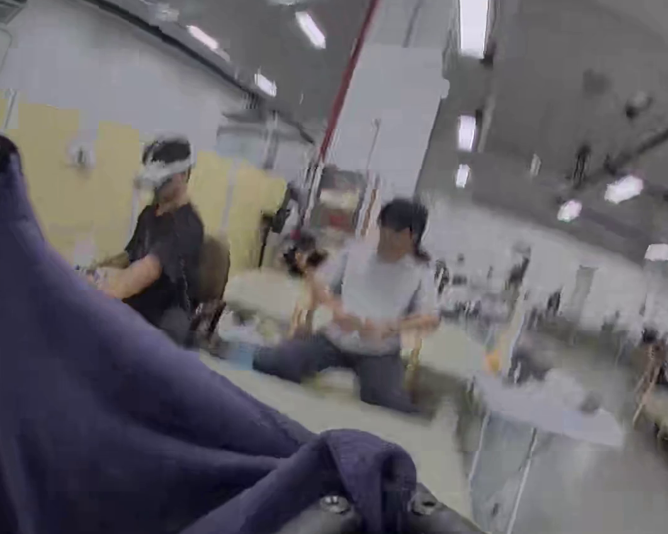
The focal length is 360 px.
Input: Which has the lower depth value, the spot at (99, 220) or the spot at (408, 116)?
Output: spot at (99, 220)
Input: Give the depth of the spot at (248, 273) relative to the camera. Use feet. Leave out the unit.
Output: 9.9
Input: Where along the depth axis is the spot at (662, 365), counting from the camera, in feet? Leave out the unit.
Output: 9.2
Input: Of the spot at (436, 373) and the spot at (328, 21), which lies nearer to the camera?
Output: spot at (436, 373)
